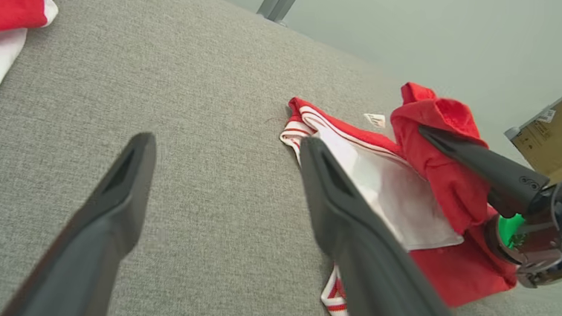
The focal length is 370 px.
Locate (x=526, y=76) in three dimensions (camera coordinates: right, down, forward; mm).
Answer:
(641, -216, 1050)

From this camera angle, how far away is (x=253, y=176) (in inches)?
10.42

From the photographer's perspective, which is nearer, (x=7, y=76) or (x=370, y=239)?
(x=370, y=239)

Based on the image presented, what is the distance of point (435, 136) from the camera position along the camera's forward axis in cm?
29.7

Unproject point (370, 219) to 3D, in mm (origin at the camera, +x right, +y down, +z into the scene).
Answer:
(19, 13, 85)

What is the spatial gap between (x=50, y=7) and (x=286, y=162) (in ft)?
0.688

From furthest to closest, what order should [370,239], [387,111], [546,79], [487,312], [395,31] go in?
[546,79]
[395,31]
[387,111]
[487,312]
[370,239]

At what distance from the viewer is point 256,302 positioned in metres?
0.217

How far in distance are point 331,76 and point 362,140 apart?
12.0 centimetres

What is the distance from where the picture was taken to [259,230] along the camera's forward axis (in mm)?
242

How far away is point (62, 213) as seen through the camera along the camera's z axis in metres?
0.174

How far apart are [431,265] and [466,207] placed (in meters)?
0.054

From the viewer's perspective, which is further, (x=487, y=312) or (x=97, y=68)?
(x=487, y=312)

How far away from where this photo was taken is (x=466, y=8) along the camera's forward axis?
84.9cm

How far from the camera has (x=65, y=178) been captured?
0.184m

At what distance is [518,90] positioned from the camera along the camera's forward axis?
1086 millimetres

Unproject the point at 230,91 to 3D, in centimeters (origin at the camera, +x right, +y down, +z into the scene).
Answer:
(-4.3, -5.7, 30.6)

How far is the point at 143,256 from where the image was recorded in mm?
190

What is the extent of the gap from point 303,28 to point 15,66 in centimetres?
69.1

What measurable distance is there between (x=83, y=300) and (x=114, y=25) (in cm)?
26.9

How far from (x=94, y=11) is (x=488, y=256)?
38.4 centimetres

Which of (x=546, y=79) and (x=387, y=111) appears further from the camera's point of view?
(x=546, y=79)

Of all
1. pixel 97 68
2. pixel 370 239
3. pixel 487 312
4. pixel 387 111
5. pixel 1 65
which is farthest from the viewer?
pixel 387 111
